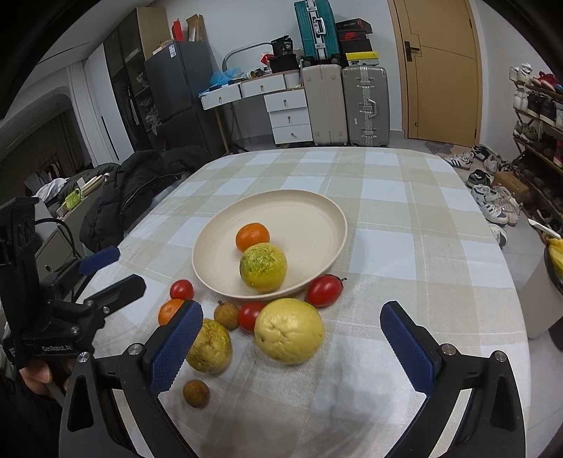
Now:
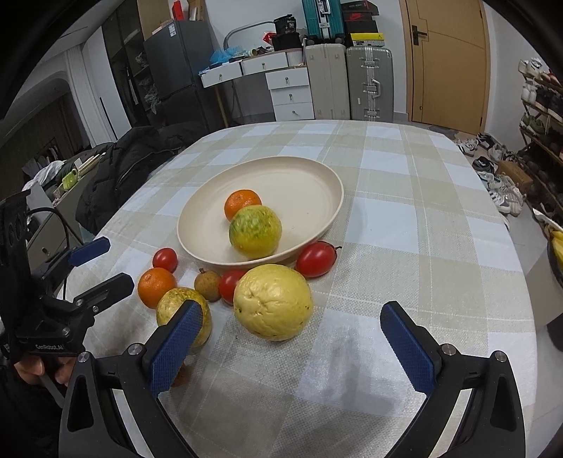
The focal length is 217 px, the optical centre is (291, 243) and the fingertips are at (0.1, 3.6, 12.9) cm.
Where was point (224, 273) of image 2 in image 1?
[242, 306]
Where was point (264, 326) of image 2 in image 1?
[285, 352]
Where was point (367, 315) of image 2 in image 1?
[371, 338]
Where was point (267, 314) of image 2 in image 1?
[287, 343]
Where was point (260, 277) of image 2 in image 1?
[280, 311]
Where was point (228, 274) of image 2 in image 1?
[246, 306]
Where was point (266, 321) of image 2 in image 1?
[287, 348]
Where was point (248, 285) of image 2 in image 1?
[269, 318]
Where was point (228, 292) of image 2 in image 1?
[247, 323]
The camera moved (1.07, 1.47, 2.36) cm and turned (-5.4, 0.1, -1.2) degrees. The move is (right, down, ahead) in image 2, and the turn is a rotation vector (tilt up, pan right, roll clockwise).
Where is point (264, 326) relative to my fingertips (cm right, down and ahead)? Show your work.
In image 1: (285, 352)
Lens distortion: small
Without the rotation = (285, 352) rotated by (5.4, -0.1, 1.2) degrees = (283, 327)
Parallax in x = 283 - 264 = 19 px
Pixels from centre = 283 - 291 = -8 px
Depth = (focal length × move right - pixels from centre × move ahead) / parallax = (217 × 1.07 - (-8) × 2.36) / 19 = (232.19 - (-18.88)) / 19 = 251.07 / 19 = 13.2 cm
Right of the camera ≈ -1.7 cm
Down from the camera ≈ 5.3 cm
Offset = (right, down, depth) - fingertips = (-1.7, 5.3, 13.2) - (0.1, 3.6, 12.9) = (-1.8, 1.7, 0.3) cm
Between the fingers? maybe
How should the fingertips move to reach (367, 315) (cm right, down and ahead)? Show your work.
In image 1: (371, 338)
Lens distortion: too large to triangulate
Estimated depth ≈ 17.4 cm
Right of the camera ≈ 6.6 cm
Down from the camera ≈ 6.3 cm
Offset = (right, down, depth) - fingertips = (6.6, 6.3, 17.4) - (0.1, 3.6, 12.9) = (6.5, 2.7, 4.5) cm
Between the fingers? no
